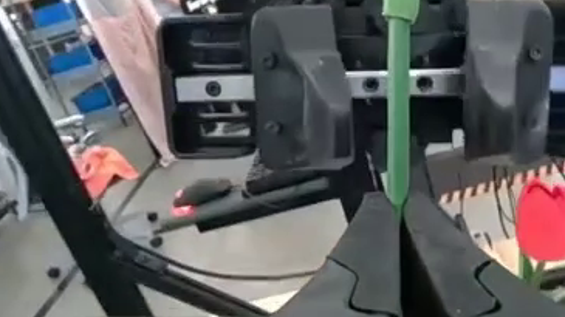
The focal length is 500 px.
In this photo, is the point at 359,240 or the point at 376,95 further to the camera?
the point at 376,95

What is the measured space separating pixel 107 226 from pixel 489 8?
1.679 ft

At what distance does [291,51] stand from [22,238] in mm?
4235

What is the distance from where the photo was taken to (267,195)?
1.01 meters

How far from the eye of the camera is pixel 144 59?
14.886ft

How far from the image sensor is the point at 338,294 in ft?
0.21

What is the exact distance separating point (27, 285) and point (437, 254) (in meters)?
3.52

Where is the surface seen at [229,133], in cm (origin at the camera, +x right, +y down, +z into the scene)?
(-2.0, -1.0, 20.2)

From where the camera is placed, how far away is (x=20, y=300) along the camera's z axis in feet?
9.86

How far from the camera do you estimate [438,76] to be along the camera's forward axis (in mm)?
173

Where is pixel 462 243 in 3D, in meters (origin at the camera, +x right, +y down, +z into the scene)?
(0.029, 0.014, 0.077)

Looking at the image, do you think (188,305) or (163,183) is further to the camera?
(163,183)

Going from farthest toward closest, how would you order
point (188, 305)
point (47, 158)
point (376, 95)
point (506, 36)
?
1. point (188, 305)
2. point (47, 158)
3. point (376, 95)
4. point (506, 36)

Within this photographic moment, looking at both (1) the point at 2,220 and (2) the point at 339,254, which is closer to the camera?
(2) the point at 339,254

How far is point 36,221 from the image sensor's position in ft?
13.71

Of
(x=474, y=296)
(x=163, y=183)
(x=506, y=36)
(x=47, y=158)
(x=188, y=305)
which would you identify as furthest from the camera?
(x=163, y=183)

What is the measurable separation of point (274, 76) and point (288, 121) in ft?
0.05

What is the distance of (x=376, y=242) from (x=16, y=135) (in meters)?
0.53

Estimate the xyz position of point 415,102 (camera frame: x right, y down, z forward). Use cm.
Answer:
(5.1, -2.1, 18.5)

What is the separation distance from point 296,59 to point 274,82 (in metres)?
0.01

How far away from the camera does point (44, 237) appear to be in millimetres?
3807

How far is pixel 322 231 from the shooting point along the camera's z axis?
2564 mm

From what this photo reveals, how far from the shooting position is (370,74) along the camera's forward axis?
0.588ft
